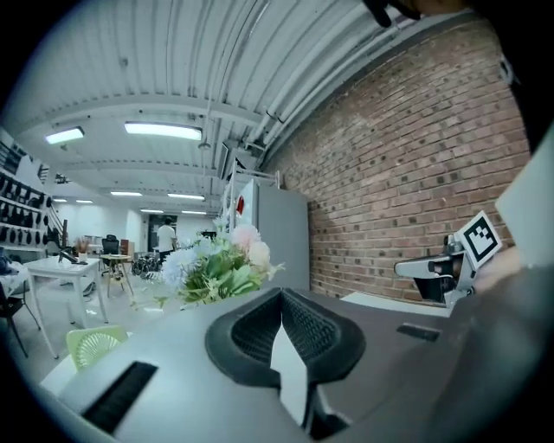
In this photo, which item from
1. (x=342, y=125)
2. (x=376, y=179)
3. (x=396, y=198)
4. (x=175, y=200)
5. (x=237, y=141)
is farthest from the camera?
(x=175, y=200)

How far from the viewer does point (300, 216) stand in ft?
3.703

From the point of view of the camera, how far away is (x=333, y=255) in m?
0.981

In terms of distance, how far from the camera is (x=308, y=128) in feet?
4.191

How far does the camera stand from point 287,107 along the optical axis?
45.60 inches

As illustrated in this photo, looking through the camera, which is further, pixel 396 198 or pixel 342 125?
pixel 342 125

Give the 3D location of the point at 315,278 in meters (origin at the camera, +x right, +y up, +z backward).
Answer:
(0.328, -0.502, -1.127)

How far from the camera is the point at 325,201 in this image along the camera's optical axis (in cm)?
107.8

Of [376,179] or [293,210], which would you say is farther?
[293,210]

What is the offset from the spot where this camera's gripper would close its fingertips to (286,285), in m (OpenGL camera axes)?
(0.042, -0.431, -0.861)

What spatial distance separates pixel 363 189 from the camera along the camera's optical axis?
78.3 cm

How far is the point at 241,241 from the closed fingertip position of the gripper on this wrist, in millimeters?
148

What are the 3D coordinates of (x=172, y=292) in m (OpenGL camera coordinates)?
(-0.157, -0.101, -0.148)

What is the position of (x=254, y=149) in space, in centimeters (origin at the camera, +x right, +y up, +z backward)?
(-42.3, 123.1, -197.4)

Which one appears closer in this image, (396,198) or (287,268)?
(396,198)

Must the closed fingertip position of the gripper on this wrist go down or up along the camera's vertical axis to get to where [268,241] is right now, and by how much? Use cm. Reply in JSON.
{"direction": "down", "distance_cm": 8.0}

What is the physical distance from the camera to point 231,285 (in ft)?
0.733

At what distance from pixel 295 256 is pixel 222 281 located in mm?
897

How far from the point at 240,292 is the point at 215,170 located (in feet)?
11.323

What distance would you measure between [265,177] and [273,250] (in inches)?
42.56

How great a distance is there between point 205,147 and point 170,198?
2.494m

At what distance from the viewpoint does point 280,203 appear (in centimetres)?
103.2

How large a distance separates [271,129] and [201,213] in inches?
118.86

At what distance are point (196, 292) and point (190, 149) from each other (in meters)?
3.060

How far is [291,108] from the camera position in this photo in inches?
45.90

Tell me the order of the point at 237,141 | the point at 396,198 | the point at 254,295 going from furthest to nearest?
the point at 237,141 → the point at 396,198 → the point at 254,295

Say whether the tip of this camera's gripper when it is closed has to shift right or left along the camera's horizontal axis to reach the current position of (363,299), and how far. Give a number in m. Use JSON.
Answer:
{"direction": "right", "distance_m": 0.429}
